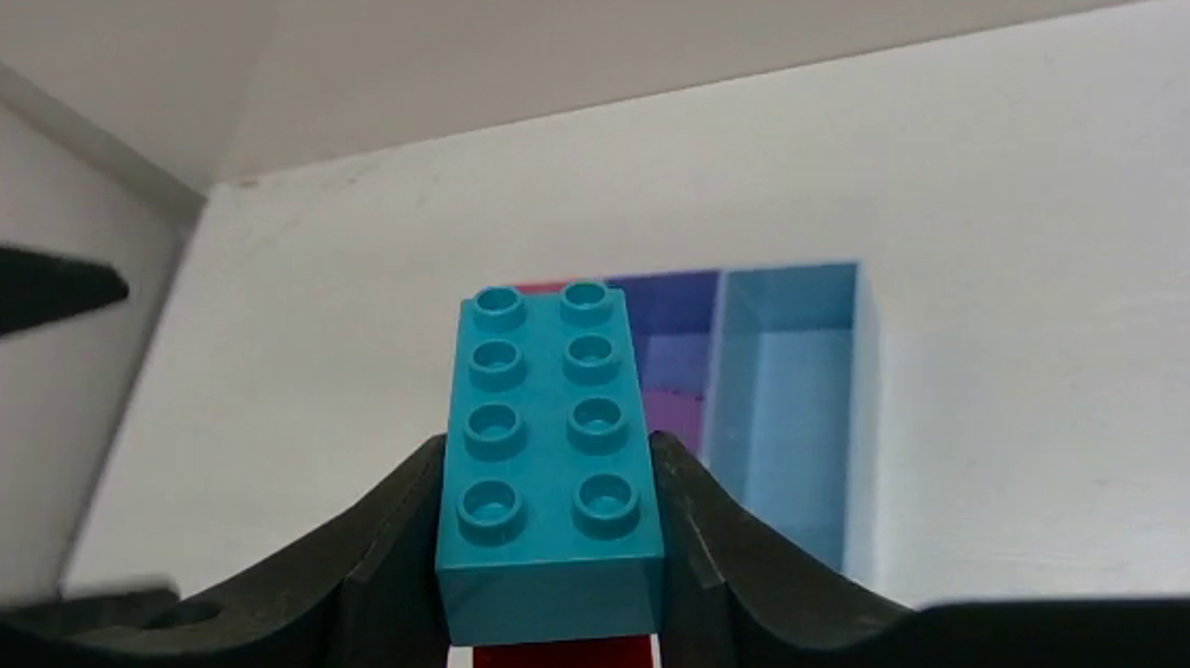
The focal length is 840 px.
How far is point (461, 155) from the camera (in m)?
0.713
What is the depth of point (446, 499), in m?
0.120
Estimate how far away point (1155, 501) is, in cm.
38.9
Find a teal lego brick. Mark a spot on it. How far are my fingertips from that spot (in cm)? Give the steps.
Where the fingertips would meet: pixel (558, 451), depth ≈ 14.9 cm
Teal lego brick: pixel (548, 533), depth ≈ 11.8 cm
Ahead = object depth − fingertip depth = 11.8 − 14.9 = -3.1 cm
Right of the fingertips ≈ 0.0 cm
Down from the fingertips ≈ 0.7 cm
Distance = √(ahead² + right² + down²) = √((-3.1)² + 0.0² + 0.7²) = 3.2 cm
